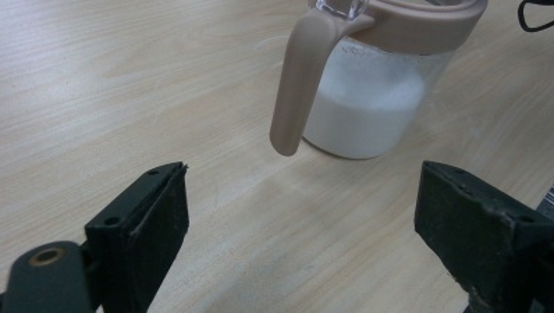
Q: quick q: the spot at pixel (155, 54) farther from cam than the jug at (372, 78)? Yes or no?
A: Yes
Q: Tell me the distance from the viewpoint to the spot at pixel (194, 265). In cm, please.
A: Roughly 14.0 centimeters
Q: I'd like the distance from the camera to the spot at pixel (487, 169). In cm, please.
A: Roughly 19.9 centimeters
